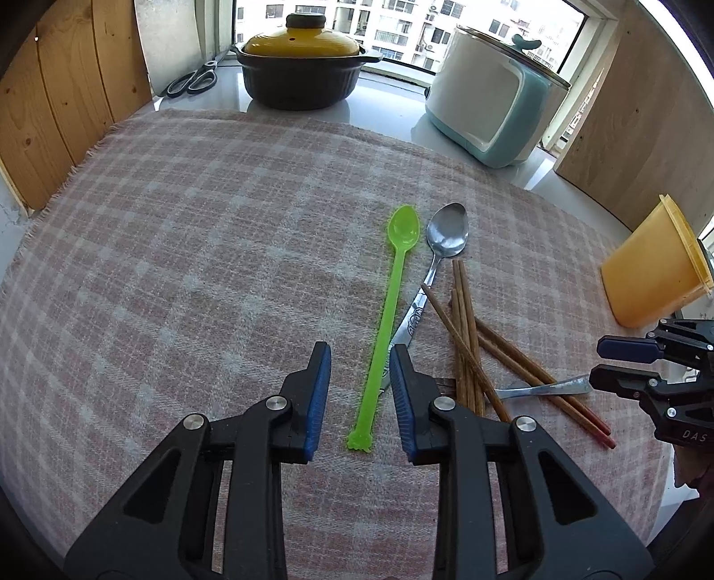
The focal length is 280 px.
distant one of the spot at pixel (305, 177), the spot at pixel (325, 268): The spot at pixel (305, 177)
more remote of the spot at pixel (496, 407) and the spot at pixel (399, 220): The spot at pixel (399, 220)
the spot at pixel (250, 269)/the spot at pixel (476, 254) farther from lens: The spot at pixel (476, 254)
the spot at pixel (481, 261) distance from viewpoint: 21.1 centimetres
